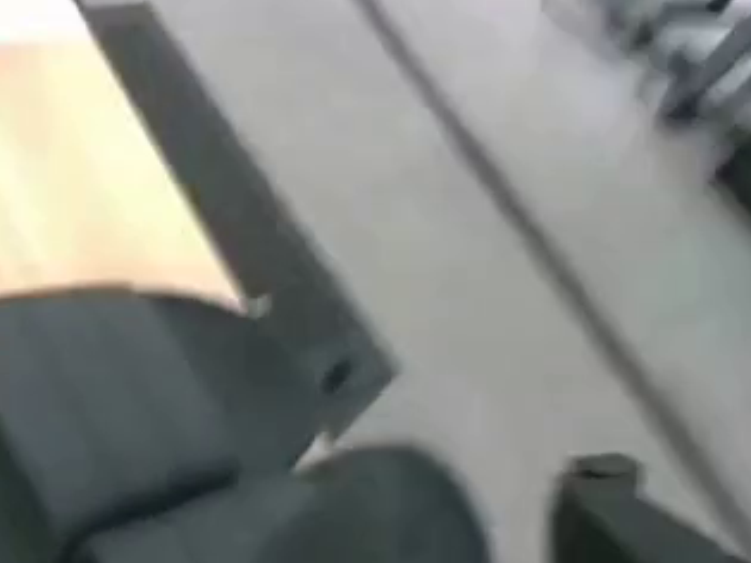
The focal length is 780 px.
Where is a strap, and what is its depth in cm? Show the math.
Location: (91, 392)
Opposite edges: (10, 298), (166, 504)
Span in pixels = sqrt((166 - 10)^2 + (504 - 298)^2) = 258 px
True span: about 8.1 cm
Depth = focal length * true span / span in pixels = 780 * 8.1 / 258 = 24.5 cm
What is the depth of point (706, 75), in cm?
268.1
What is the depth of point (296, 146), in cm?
181.2
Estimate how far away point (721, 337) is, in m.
2.152
